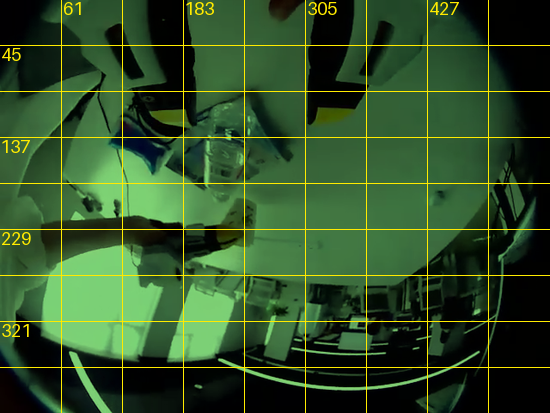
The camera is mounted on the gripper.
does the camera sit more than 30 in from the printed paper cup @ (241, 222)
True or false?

False

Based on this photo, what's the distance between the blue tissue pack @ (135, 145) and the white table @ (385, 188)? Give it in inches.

Around 18.3 in

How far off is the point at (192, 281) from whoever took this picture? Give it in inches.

Around 115.9 in

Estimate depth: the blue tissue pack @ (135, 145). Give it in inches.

Around 11.3 in

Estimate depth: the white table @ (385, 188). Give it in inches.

Around 9.9 in

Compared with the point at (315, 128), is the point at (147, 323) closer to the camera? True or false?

False

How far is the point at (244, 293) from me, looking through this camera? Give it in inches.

Around 123.5 in

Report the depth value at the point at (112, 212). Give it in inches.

Around 39.2 in

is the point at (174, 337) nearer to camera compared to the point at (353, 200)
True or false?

False

